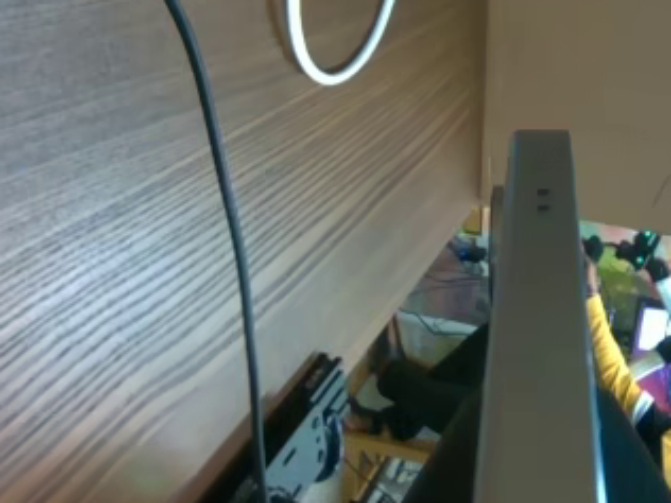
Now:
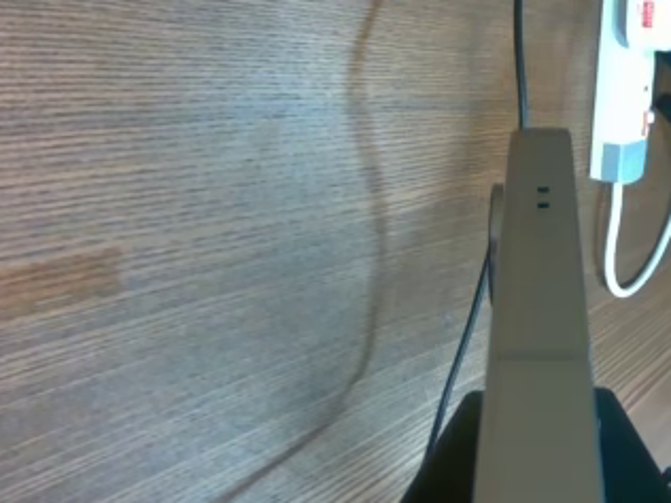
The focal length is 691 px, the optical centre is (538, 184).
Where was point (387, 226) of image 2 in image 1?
out of view
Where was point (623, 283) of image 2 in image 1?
[329, 67]
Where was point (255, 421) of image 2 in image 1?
out of view
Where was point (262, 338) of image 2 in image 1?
out of view
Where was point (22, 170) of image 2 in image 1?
out of view
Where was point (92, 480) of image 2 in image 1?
out of view
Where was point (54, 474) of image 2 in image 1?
out of view
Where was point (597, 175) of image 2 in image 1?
out of view
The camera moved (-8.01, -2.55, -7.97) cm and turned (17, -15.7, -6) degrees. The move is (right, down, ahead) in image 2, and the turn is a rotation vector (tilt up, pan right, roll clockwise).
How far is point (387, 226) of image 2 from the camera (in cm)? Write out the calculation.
In image 1: out of view, so can't triangulate
Depth by eye ≈ 33.8 cm
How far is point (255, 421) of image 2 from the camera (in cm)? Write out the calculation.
In image 1: out of view, so can't triangulate
Depth by eye ≈ 29.0 cm
